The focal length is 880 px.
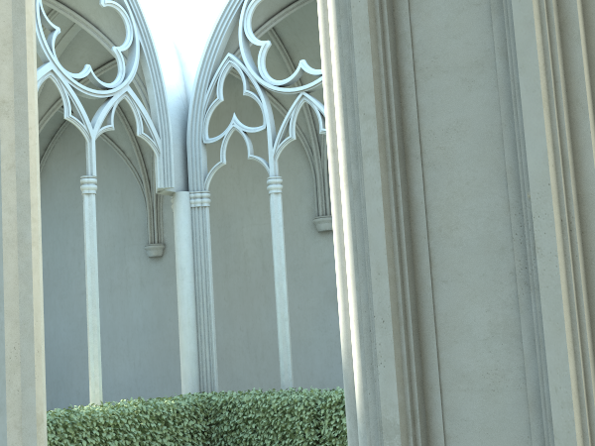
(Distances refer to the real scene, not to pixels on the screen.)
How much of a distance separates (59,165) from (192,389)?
1061 centimetres

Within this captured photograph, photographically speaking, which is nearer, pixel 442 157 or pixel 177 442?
pixel 442 157

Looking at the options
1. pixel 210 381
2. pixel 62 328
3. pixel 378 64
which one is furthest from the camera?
pixel 62 328

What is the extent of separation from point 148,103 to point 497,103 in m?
12.2

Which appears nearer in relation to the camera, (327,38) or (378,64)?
(378,64)

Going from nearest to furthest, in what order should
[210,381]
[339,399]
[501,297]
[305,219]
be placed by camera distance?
[501,297] < [339,399] < [210,381] < [305,219]

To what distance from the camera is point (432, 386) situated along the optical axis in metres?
2.11

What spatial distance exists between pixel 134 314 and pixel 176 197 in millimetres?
7147

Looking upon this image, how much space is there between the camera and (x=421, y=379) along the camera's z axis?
6.97ft

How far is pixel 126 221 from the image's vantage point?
20671 mm

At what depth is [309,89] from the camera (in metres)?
13.0

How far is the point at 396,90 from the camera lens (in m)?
2.22

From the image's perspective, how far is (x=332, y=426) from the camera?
36.0 ft

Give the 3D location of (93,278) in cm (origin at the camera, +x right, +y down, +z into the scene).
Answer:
(-281, 76, 1207)

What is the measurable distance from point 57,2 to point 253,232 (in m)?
6.53

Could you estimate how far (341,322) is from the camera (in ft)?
8.29

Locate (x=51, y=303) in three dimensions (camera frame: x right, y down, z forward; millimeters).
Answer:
(-6190, 2029, 21911)

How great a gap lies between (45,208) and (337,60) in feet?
68.5

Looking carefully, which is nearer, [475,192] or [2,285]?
[475,192]

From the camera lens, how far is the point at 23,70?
3469 mm

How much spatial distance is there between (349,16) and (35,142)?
166cm

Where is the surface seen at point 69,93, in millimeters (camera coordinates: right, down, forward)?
(-3143, -1786, 12113)

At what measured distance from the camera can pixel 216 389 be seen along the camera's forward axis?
13499 mm
